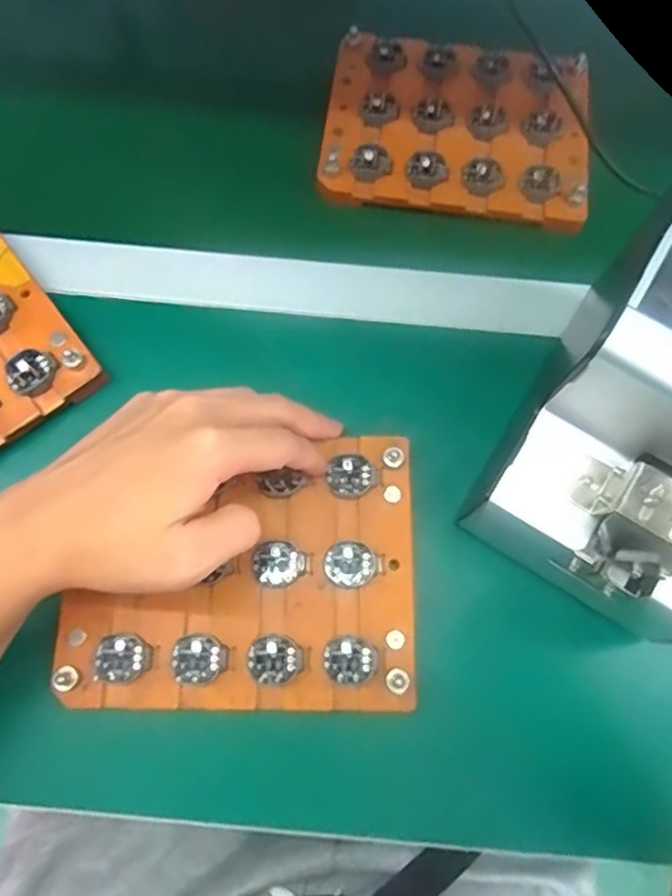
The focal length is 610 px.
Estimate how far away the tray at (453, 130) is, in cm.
43.9
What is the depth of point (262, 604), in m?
0.325
